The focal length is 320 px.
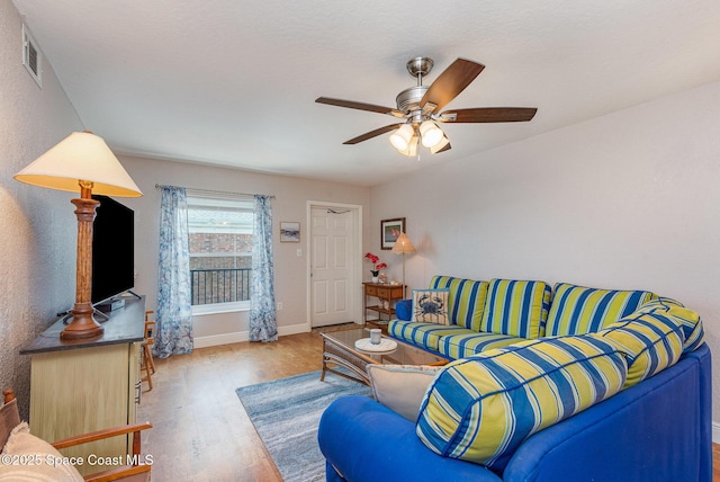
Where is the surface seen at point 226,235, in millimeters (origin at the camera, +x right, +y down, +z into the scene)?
(-1819, -69, 4340)

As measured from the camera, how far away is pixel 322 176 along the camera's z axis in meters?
4.62

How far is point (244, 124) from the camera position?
2.72 meters

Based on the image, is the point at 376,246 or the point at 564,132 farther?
the point at 376,246

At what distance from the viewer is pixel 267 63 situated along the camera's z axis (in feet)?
6.10

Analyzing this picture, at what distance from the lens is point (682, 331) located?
132cm

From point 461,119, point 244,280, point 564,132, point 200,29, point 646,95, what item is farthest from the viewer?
point 244,280

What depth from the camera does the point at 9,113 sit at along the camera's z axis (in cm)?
133

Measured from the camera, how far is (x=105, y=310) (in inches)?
81.4

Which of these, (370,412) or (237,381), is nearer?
(370,412)

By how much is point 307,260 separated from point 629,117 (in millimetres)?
3896

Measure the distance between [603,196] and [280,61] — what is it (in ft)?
8.63

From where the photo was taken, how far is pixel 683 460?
1.23 meters

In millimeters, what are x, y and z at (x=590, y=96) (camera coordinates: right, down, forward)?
(1623, -1020, 2244)

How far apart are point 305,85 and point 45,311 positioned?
199cm

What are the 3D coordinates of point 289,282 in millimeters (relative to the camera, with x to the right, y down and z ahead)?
(-1027, 600, 4645)

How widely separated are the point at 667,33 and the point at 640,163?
42.1 inches

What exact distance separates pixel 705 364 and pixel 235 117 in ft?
10.5

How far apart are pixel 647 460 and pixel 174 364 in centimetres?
387

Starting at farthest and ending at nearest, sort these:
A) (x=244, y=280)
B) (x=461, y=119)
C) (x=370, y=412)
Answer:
(x=244, y=280) > (x=461, y=119) > (x=370, y=412)

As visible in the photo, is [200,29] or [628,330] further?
[200,29]

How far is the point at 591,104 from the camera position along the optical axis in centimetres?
237

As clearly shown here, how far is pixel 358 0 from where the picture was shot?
138 centimetres
